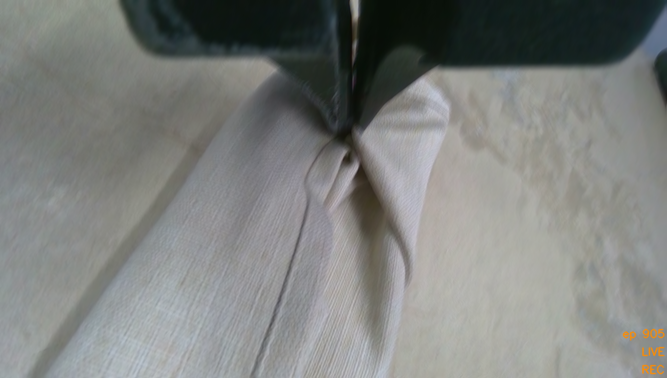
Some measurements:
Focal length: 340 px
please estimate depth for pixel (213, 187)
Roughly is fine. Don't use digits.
One hundred seventeen millimetres
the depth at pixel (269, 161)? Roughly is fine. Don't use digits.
One hundred twenty-five millimetres
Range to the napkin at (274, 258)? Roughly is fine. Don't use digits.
One hundred fifteen millimetres
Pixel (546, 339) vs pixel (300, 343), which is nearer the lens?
Pixel (300, 343)
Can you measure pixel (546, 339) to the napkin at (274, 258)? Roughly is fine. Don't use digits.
One hundred thirty-nine millimetres
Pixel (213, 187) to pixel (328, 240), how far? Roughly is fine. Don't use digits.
Forty-five millimetres
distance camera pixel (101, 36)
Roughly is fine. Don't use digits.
One hundred thirty-one millimetres
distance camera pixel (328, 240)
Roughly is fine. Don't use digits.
One hundred twenty-six millimetres
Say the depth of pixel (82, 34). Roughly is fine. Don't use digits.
One hundred twenty-eight millimetres
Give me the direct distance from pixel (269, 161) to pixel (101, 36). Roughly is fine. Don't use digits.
Eighty-four millimetres
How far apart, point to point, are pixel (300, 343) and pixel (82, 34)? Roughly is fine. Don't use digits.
One hundred forty millimetres
